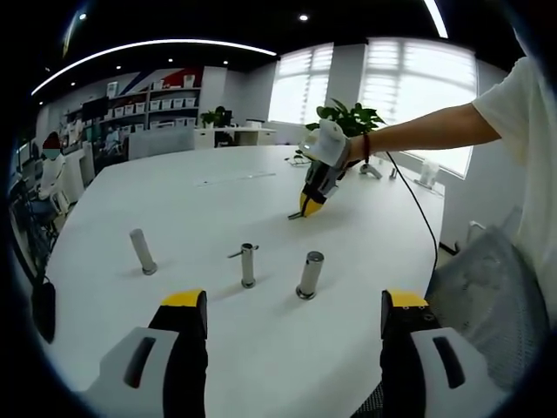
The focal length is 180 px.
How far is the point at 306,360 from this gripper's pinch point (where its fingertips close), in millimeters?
94

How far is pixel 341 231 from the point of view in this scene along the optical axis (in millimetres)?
375

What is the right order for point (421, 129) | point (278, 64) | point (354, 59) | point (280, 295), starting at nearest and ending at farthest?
point (280, 295) → point (421, 129) → point (354, 59) → point (278, 64)

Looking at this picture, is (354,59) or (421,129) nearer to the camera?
(421,129)

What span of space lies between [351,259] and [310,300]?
115 mm

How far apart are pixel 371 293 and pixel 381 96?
2753mm

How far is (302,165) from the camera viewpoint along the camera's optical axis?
85.4 cm

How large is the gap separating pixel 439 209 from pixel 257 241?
81.2cm

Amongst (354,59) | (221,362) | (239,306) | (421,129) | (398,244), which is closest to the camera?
(221,362)

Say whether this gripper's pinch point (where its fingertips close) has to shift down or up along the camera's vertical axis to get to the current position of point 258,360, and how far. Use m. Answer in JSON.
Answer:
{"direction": "down", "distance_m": 0.086}

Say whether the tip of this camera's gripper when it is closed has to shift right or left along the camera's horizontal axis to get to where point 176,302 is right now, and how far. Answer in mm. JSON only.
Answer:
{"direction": "left", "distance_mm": 66}

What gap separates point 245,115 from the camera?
4716 mm

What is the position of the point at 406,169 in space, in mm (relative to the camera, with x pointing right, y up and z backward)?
(1134, 429, -1538)

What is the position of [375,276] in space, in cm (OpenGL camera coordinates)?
(13.6, -10.2, -26.3)

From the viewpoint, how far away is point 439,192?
0.970 m

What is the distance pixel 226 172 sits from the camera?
60.7cm

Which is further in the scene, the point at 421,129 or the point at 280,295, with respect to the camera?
the point at 421,129

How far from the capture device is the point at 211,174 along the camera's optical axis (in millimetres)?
576

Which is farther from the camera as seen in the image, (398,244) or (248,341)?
(398,244)

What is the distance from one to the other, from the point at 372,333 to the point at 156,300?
0.878 ft

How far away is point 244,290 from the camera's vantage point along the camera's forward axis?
0.703ft

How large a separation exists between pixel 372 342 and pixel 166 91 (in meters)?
5.476

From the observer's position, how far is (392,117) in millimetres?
1992

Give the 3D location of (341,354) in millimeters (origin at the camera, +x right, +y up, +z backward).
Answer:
(53, -151, -148)

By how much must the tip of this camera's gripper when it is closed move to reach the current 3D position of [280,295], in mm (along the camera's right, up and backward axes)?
(-17, -46, -100)

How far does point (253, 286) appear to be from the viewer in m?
0.222

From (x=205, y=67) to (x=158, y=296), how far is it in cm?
581.6
